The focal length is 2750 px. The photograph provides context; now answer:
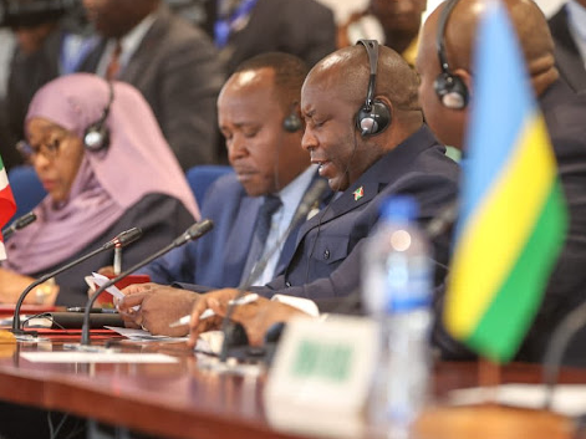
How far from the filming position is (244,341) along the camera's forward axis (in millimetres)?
4657

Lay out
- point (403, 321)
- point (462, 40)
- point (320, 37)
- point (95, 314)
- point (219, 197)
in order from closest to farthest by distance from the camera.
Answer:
point (403, 321), point (462, 40), point (95, 314), point (219, 197), point (320, 37)

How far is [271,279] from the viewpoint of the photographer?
6.81 meters

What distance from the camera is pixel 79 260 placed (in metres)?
5.54

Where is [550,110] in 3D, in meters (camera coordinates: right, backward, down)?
(0.46, -4.88, -0.19)

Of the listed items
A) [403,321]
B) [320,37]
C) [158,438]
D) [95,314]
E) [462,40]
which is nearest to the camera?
[403,321]

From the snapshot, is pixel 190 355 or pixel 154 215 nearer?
pixel 190 355

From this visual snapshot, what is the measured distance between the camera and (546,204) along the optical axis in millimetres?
3238

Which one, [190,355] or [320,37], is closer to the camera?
[190,355]

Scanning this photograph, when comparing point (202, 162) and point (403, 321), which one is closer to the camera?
point (403, 321)

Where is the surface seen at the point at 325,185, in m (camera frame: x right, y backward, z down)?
(0.08, -6.65, -0.08)

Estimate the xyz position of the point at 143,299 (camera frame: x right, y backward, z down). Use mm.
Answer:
(-309, -5677, 165)

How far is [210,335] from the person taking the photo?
187 inches

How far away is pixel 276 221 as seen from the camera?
7.17 m

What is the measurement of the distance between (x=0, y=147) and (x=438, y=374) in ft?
26.0

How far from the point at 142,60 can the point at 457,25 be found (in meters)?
6.01

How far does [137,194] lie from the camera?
8446 millimetres

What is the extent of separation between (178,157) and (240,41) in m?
0.52

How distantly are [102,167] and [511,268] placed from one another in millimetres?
5446

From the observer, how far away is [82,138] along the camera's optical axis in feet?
28.4

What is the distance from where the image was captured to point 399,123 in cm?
619

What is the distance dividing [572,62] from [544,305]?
4.19 meters

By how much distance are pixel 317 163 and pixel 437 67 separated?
1310mm
